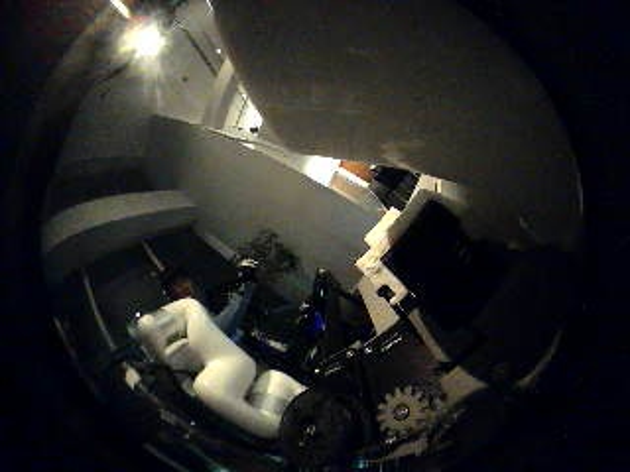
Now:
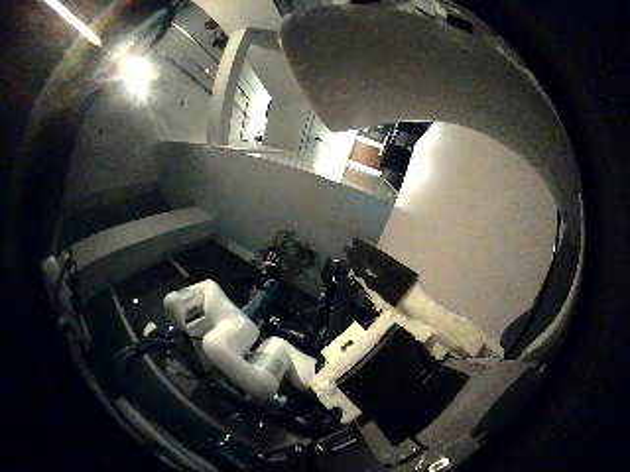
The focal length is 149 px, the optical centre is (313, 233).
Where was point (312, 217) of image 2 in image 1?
[298, 220]
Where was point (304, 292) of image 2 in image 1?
[278, 293]
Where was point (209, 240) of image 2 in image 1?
[187, 229]
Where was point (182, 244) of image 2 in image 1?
[158, 229]
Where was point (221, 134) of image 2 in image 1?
[217, 118]
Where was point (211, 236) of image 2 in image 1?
[189, 225]
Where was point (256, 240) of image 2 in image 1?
[236, 236]
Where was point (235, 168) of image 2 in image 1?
[225, 155]
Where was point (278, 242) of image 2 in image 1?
[259, 242]
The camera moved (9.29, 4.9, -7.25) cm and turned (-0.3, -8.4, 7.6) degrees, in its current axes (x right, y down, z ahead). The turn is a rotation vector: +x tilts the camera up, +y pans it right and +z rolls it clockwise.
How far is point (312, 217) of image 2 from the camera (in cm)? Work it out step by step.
Match in image 1: (298, 220)
Lens distortion: small
Corrected for the turn = (298, 220) rotated by (0.3, 8.4, -7.6) degrees = (318, 220)
Shift in x = 318 - 312 = 6 px, too small to triangulate
Estimated depth ≈ 211.2 cm
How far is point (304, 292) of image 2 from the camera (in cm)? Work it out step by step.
Match in image 1: (278, 293)
Lens distortion: small
Corrected for the turn = (278, 293) rotated by (0.3, 8.4, -7.6) degrees = (308, 294)
Shift in x = 308 - 304 = 4 px, too small to triangulate
Estimated depth ≈ 261.8 cm
